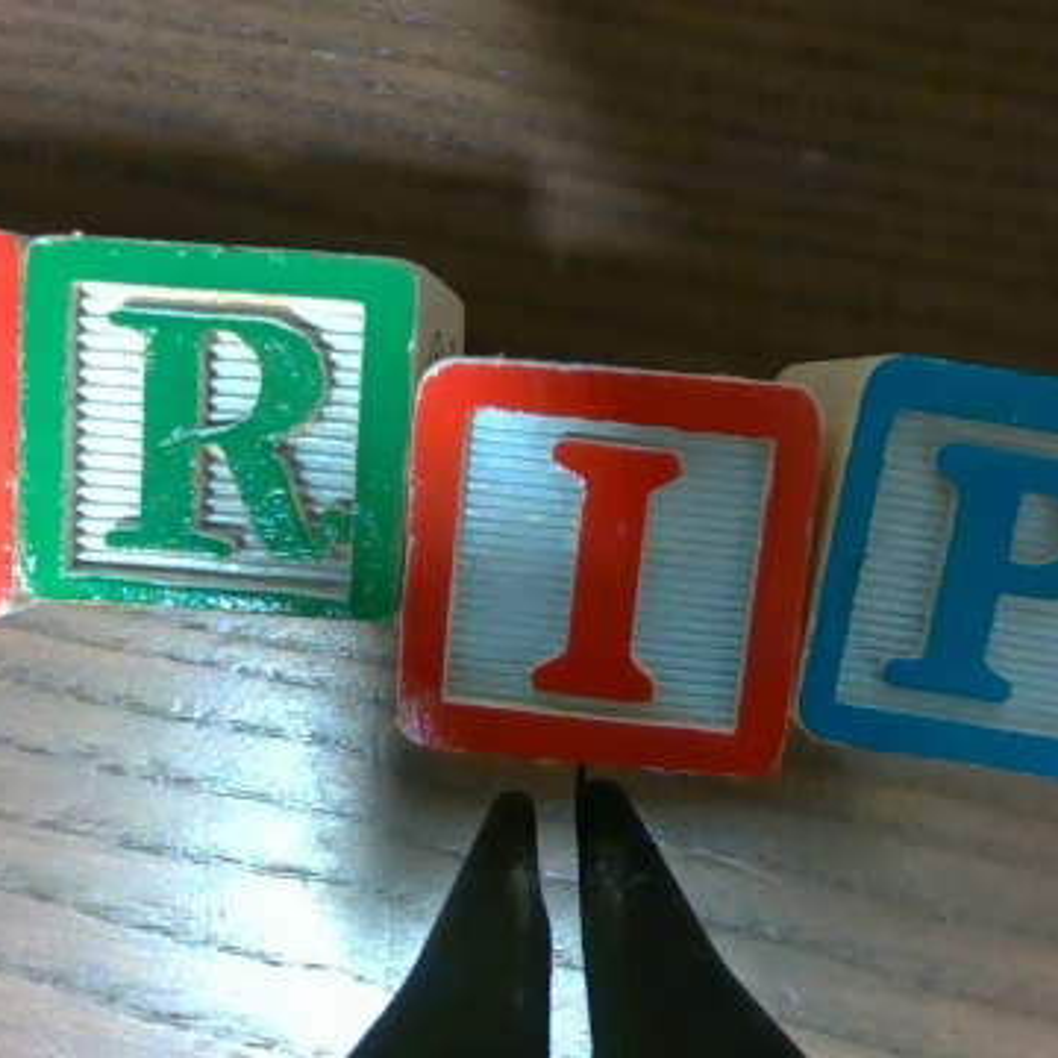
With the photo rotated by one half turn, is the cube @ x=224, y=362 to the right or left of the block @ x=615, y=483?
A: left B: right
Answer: B
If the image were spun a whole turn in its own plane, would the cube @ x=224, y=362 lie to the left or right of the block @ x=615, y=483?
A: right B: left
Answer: B
